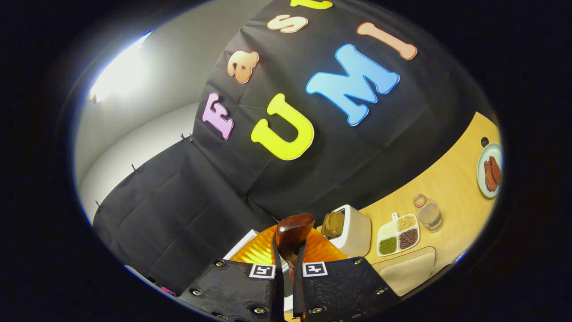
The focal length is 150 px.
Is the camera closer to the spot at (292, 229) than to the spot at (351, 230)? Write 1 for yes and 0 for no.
1
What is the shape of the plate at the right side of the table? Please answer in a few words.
Round or oval
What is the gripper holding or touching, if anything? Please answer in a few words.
A glossy, dark reddish-brown object
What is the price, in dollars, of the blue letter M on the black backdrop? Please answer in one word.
Unknown
